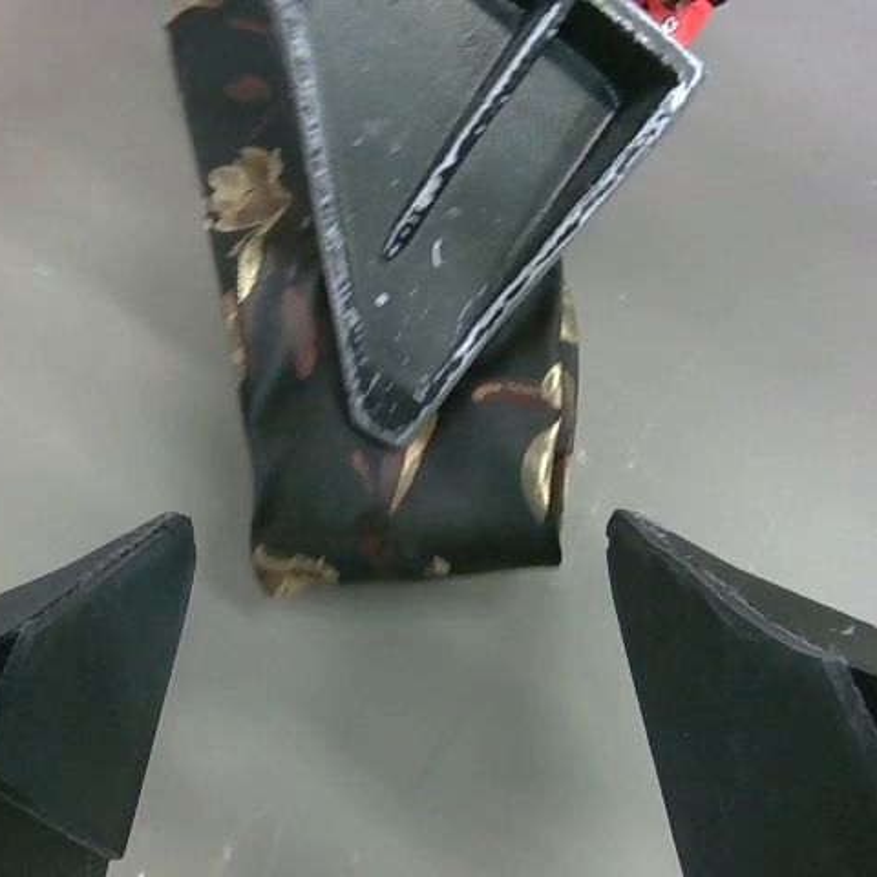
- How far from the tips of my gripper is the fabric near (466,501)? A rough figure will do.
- 0.02m
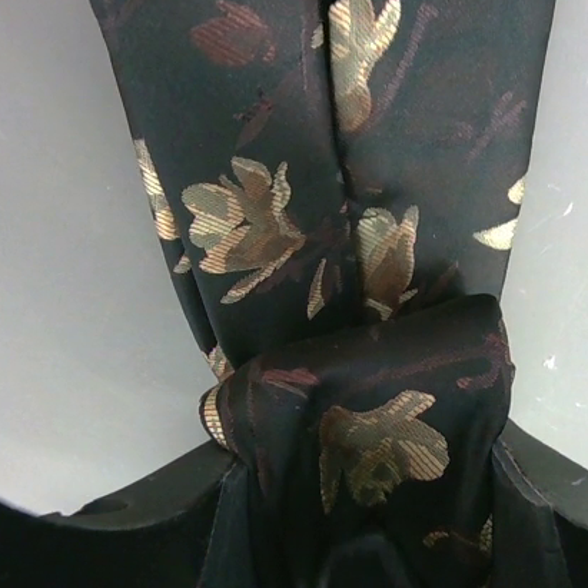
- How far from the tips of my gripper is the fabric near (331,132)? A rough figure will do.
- 0.08m
